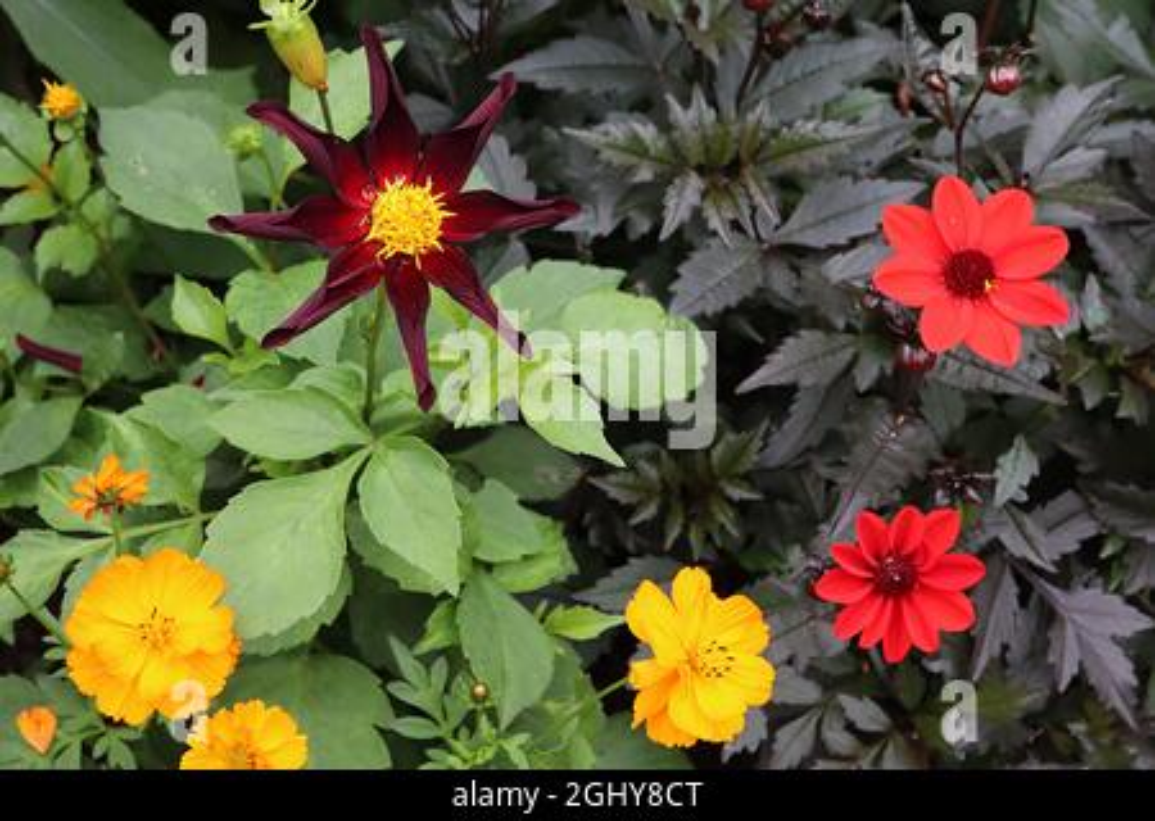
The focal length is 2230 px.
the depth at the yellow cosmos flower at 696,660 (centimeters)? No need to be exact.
63 cm

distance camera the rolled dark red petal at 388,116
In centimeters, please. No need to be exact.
60 cm

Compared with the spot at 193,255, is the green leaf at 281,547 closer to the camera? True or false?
true

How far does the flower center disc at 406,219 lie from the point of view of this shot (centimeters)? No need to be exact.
60 cm

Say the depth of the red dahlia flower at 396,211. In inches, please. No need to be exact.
24 in

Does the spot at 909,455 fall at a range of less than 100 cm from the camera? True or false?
true

